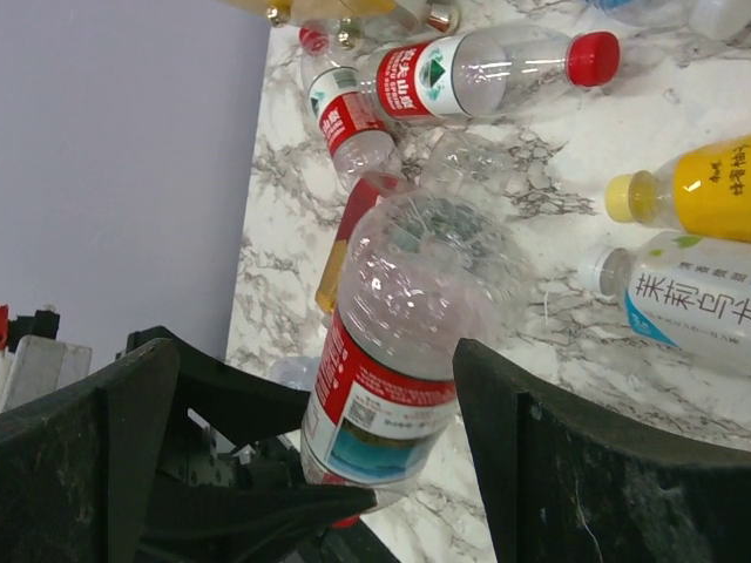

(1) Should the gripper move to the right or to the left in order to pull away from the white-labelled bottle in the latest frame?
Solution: left
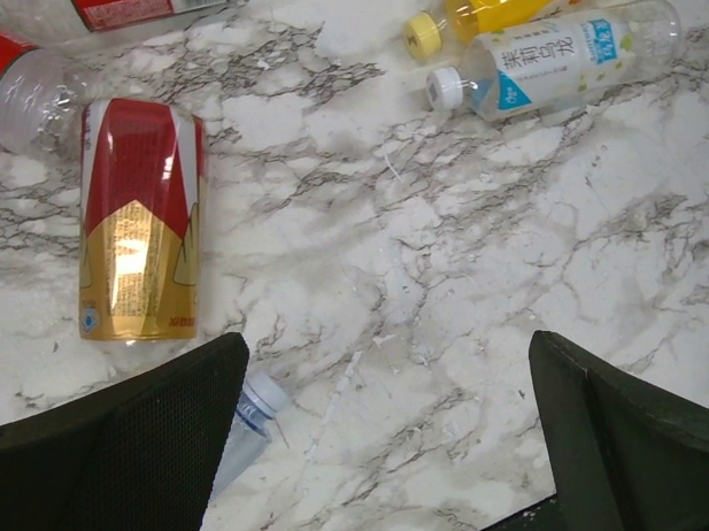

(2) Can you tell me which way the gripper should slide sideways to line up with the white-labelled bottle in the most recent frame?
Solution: right
